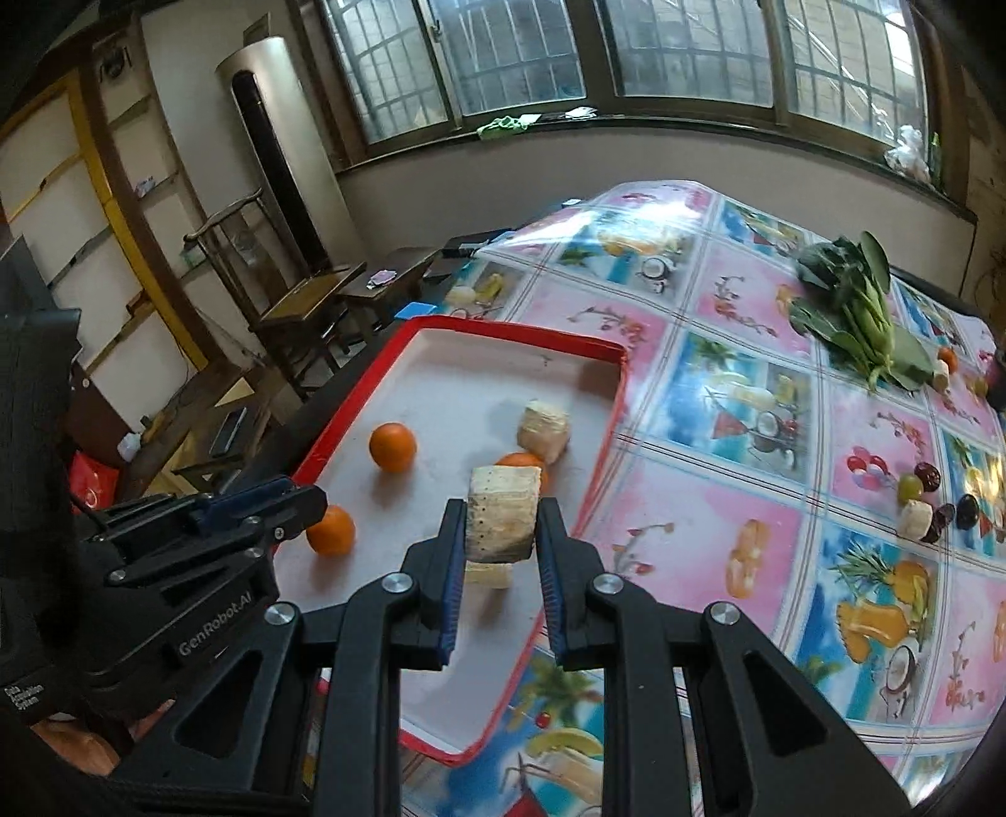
Prompt: What's the end-to-end length of the pale cut sugarcane chunk seen at (501, 492)?
Response: Physically, the pale cut sugarcane chunk seen at (501, 492) is about 28 mm in length.

Prompt: Planning a pinch grasp on the pale cut sugarcane chunk seen at (501, 492): how wide is it?
Response: The true width of the pale cut sugarcane chunk seen at (501, 492) is 19 mm.

Prompt: What's the as-the-crow-flies distance from the tray seen at (459, 381) to the pale cut sugarcane chunk seen at (501, 492)?
Response: The estimated distance from the pale cut sugarcane chunk seen at (501, 492) to the tray seen at (459, 381) is 210 mm.

Prompt: The pale cut sugarcane chunk seen at (501, 492) and the tray seen at (459, 381): which one is nearer to the camera?
Response: Between the tray seen at (459, 381) and the pale cut sugarcane chunk seen at (501, 492), the nearer to the camera turns out to be the pale cut sugarcane chunk.

